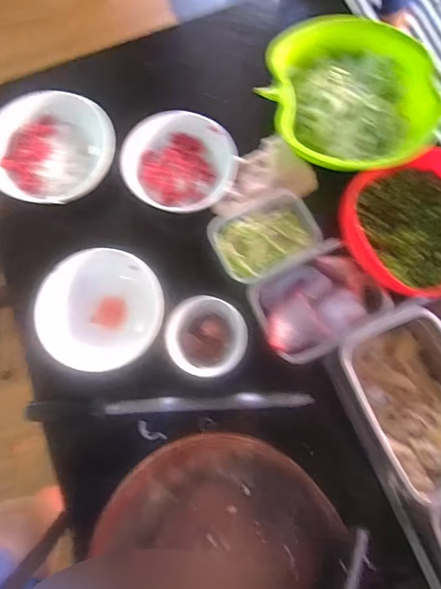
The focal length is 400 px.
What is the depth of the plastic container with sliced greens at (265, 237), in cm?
61.9
